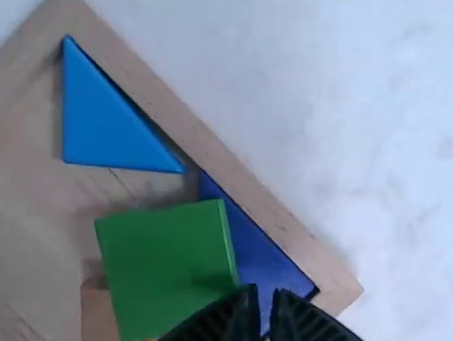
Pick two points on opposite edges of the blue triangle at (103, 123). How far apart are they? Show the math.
Actual span ≈ 2.5 cm
Opposite edges: (63, 161), (129, 100)
Span in the image = √((129 − 63)² + (161 − 100)²) = 90 px
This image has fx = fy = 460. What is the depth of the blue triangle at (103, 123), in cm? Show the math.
Depth = focal length × actual span ÷ span in the image = 460 × 2.5 ÷ 90 = 12.8 cm
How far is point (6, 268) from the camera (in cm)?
13.9
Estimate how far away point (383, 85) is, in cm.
13.7
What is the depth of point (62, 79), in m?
0.130
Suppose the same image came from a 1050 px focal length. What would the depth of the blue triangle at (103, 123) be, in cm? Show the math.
Depth = focal length × actual span ÷ span in the image = 1050 × 2.5 ÷ 90 = 29.2 cm
